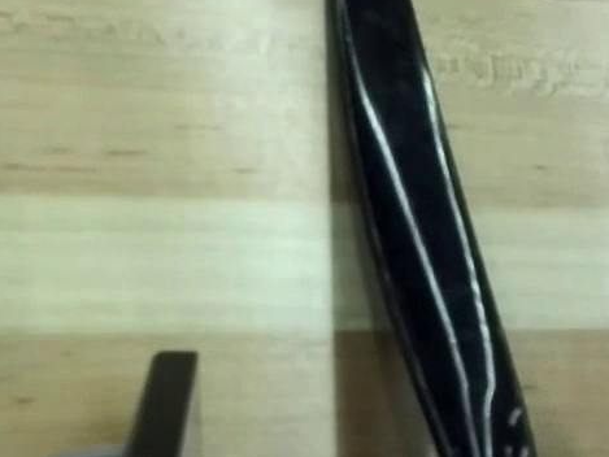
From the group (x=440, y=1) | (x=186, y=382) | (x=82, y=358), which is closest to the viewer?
(x=186, y=382)

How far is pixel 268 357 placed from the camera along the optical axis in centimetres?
17.5

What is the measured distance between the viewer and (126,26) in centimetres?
19.3

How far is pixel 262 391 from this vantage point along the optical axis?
172 millimetres

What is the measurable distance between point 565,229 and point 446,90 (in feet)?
0.129

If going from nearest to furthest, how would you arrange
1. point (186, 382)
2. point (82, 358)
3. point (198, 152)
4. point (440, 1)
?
point (186, 382)
point (82, 358)
point (198, 152)
point (440, 1)

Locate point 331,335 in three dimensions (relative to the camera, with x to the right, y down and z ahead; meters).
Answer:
(0.005, 0.020, 0.180)

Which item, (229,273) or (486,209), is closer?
(229,273)

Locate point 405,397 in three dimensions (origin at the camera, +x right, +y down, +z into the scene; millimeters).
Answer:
(19, 32, 179)

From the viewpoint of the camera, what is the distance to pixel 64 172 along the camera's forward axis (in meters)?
0.178

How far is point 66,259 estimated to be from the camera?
17.1cm

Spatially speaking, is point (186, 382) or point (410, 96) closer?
point (186, 382)

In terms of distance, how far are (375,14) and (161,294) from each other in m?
0.076

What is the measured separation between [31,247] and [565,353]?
0.349 ft

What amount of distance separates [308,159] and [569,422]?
7.4 cm

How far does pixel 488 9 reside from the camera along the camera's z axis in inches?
8.68

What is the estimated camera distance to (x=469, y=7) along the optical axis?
0.719ft

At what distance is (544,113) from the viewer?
0.214 meters

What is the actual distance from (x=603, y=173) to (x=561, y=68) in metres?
0.027

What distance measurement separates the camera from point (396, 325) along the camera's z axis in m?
0.167

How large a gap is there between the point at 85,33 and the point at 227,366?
72 millimetres

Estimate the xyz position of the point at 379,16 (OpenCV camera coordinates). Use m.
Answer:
(0.016, -0.045, 0.204)

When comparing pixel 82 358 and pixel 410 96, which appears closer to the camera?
pixel 82 358
